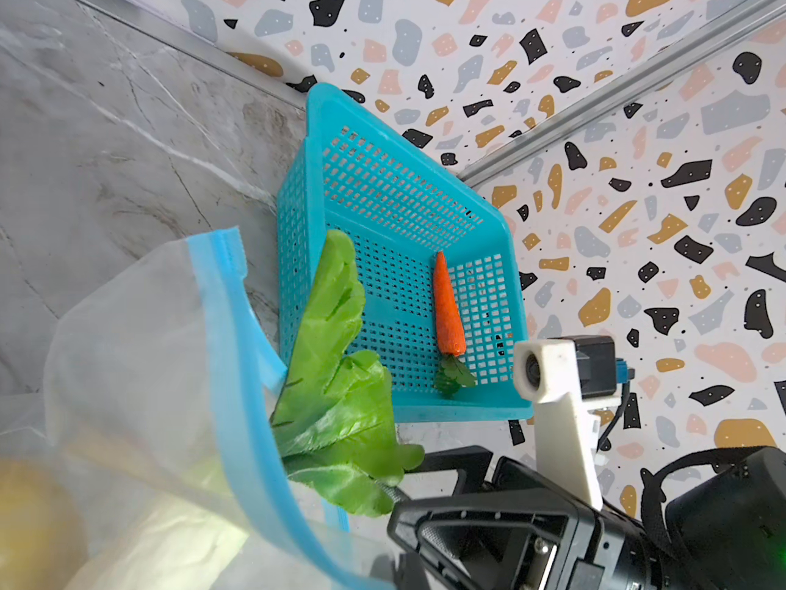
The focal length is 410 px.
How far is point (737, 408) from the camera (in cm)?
57.2
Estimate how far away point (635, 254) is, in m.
0.630
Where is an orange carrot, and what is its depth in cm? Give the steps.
Location: (451, 334)
Edge pixels: (437, 254), (454, 355)
Apparent span = √((454 − 437)² + (355 − 254)²) = 102 px
Real span ≈ 14.2 cm
Distance from the camera = focal length × real span ÷ apparent span = 410 × 14.2 ÷ 102 = 57.1 cm
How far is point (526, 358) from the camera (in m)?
0.241
